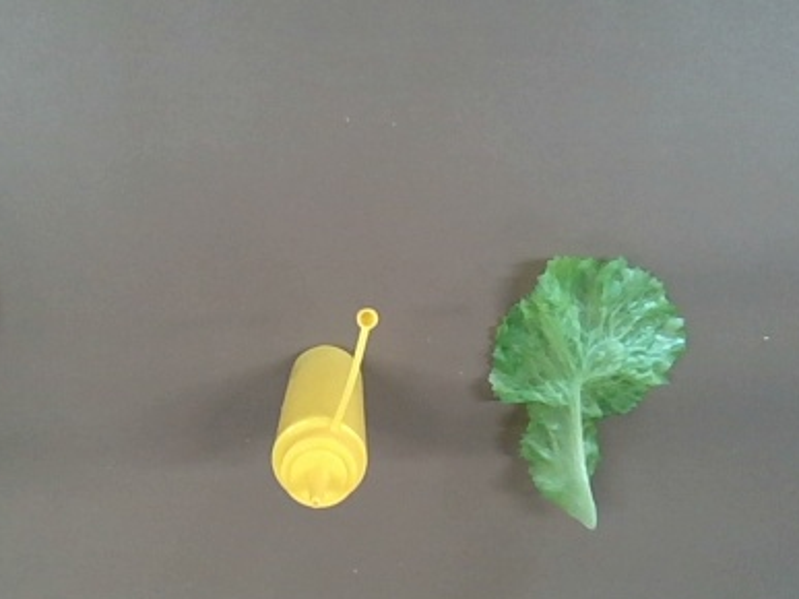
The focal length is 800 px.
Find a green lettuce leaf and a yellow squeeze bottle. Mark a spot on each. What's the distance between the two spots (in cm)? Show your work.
Green lettuce leaf: pixel (597, 337), depth ≈ 50.2 cm
Yellow squeeze bottle: pixel (318, 457), depth ≈ 38.8 cm
Difference in the image plane ≈ 18.8 cm
Depth difference = 50.2 - 38.8 = 11.4 cm
Total distance = √(difference in the image plane² + depth difference²) = √(18.8² + 11.4²) = 22.0 cm
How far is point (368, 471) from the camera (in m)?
0.555
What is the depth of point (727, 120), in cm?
47.9
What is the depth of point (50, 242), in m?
0.517
